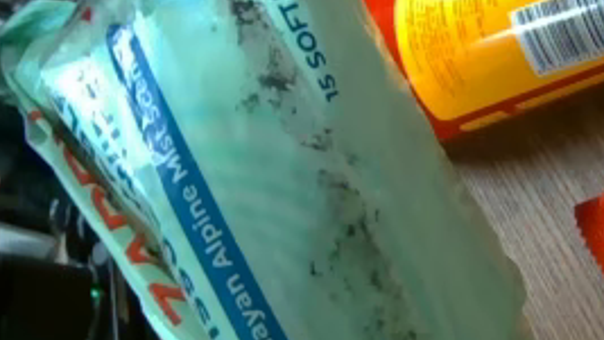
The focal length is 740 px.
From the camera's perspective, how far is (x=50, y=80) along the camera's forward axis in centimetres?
8.1

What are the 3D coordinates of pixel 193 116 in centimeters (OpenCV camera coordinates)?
(-1.0, -0.5, 7.2)

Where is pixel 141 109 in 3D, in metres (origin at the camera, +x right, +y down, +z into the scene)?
(-0.015, -0.006, 0.073)

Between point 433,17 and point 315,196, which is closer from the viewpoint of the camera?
point 315,196

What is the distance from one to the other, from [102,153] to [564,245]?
18.0cm

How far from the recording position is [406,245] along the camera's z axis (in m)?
0.075

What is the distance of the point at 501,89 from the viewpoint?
0.217 metres

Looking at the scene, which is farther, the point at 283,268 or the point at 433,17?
the point at 433,17

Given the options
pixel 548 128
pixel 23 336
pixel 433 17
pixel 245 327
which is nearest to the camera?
pixel 245 327

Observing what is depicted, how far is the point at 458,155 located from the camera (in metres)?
0.275

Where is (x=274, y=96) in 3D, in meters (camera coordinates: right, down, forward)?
(-0.002, -0.007, 0.074)

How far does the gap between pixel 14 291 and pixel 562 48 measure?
0.333 metres

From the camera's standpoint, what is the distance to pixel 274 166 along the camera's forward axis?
0.072 m

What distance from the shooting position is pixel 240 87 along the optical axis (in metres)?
0.074

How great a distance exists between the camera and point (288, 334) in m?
0.070

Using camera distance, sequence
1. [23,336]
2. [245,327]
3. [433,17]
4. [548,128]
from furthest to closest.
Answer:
[23,336] > [548,128] > [433,17] > [245,327]

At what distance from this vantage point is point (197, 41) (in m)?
0.074

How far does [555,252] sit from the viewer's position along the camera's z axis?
0.226 m

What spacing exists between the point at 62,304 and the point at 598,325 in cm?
31.8

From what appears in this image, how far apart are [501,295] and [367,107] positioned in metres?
0.026

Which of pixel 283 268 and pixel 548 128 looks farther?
pixel 548 128
